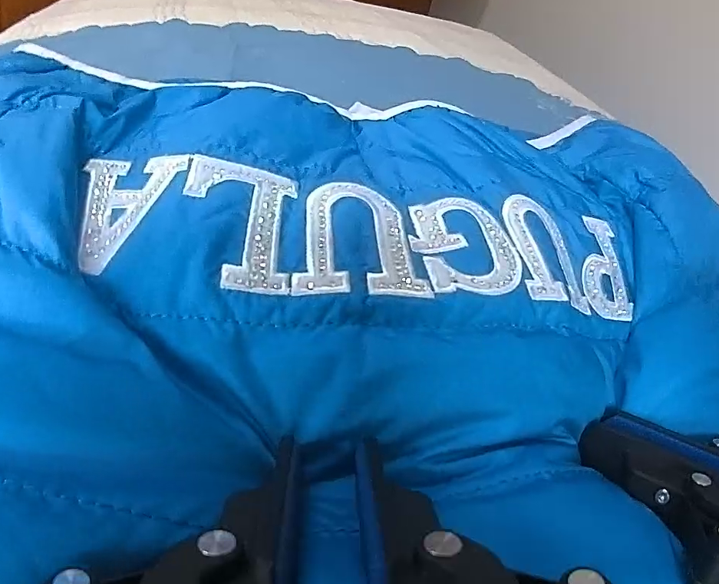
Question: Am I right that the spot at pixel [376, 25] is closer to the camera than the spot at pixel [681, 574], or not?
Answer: No

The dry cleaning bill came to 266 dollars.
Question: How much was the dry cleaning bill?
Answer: 266 dollars

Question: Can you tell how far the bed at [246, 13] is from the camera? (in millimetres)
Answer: Around 591 millimetres

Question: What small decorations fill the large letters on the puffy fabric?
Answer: Small, shiny rhinestone-like studs

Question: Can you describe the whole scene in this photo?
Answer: A bright blue, puffy quilted garment with large white letters, seen upside down, is spread over what looks like a bed with a cream cover. A grey-blue area with a wavy edge lies behind it, with a plain wall at the upper right. Black gripper parts with silver screws reach in from the bottom and right edges.

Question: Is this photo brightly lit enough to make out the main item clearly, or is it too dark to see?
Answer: Bright enough to see clearly

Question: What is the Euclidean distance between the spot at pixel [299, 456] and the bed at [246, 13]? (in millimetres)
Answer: Around 676 millimetres

